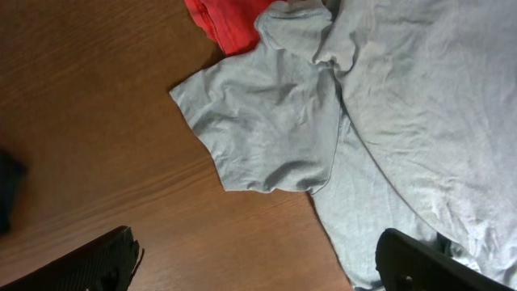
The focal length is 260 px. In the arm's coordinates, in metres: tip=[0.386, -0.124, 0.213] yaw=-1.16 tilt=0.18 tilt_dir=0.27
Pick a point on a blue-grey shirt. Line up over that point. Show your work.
Blue-grey shirt: at (388, 121)
Where the gripper would land: (252, 128)
Error right in the picture ≈ 0.151 m
Error up in the picture ≈ 0.009 m
Picture right, in the arm's axes = (cos(yaw), sin(yaw)) = (cos(-1.16), sin(-1.16)) = (0.399, -0.917)
Picture up, in the arm's axes = (-sin(yaw), cos(yaw)) = (0.917, 0.399)
Move = error right × picture right + error up × picture up = 0.151 × (0.399, -0.917) + 0.009 × (0.917, 0.399) = (0.069, -0.135) m
New position = tip + move = (0.386, -0.124) + (0.069, -0.135) = (0.455, -0.259) m
Length of the move = √(0.069² + (-0.135)²) = 0.152 m
Lined up before the move (within 0.02 m)? 0.152 ≥ 0.02, so no
